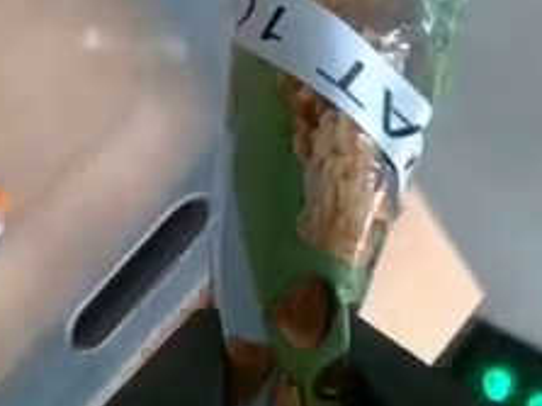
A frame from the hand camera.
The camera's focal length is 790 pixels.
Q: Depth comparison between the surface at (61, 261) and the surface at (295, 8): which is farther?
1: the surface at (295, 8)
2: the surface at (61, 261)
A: 2
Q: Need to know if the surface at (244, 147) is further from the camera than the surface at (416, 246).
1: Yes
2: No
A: 2
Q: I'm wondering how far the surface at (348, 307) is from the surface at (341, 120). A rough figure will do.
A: 2 centimetres
